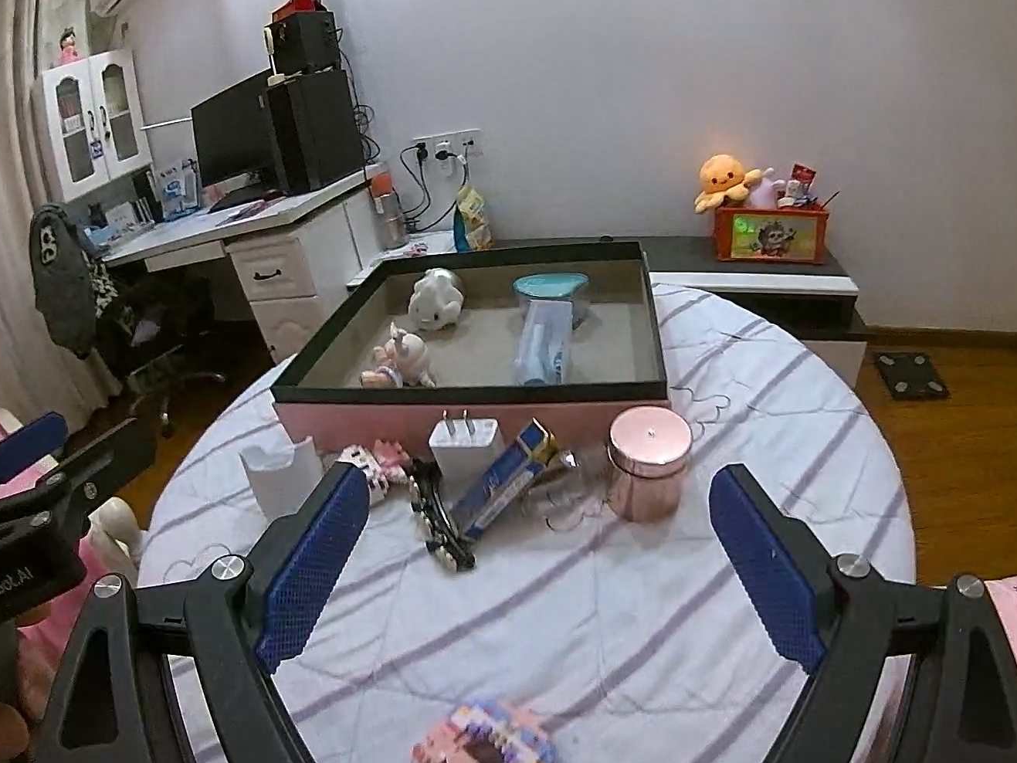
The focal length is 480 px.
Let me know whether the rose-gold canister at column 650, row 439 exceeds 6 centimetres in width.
No.
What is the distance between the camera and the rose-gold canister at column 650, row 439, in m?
0.242 metres.
